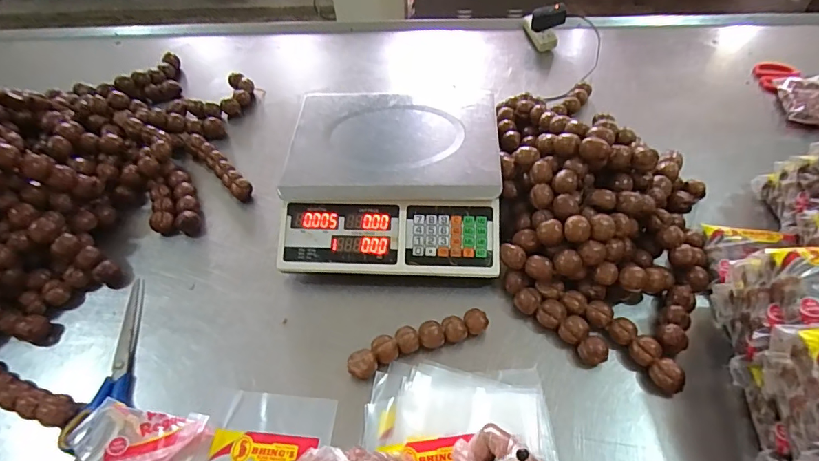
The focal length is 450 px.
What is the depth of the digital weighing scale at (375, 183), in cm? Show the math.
Edge pixels: (277, 183), (503, 183)
Real size ~ 35.6 cm
Size in pixels = 503 - 277 = 226 px
Depth = focal length * real size / size in pixels = 450 * 35.6 / 226 = 70.9 cm
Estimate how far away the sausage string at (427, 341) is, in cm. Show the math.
Edge pixels: (346, 368), (485, 313)
Real size ~ 19.5 cm
Size in pixels = sqrt((485 - 346)**2 + (368 - 313)**2) = 149 px
Depth = focal length * real size / size in pixels = 450 * 19.5 / 149 = 58.9 cm
